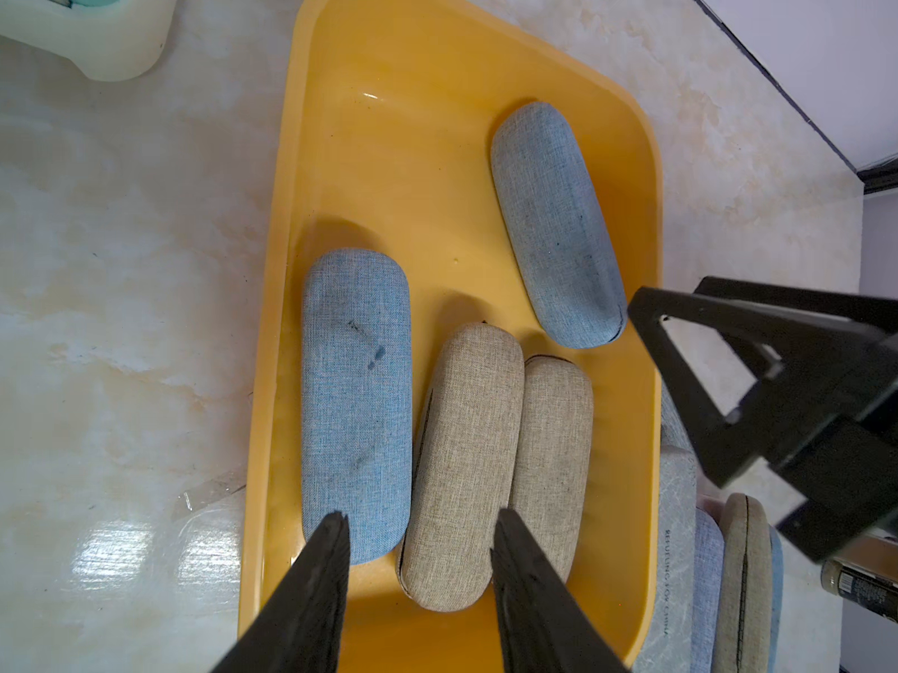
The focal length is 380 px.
Q1. Going 400 mm along the direction the fingers point: short of the yellow tray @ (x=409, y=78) still?
A1. no

Q2. How far is the blue case @ (x=357, y=304) from the fingertips, broken down into sideways, up-down and forward-back?
A2. left 29 mm, up 9 mm and forward 116 mm

Q3. Which one, up or down in the camera frame, makes the tool point straight at the yellow tray?
A3. up

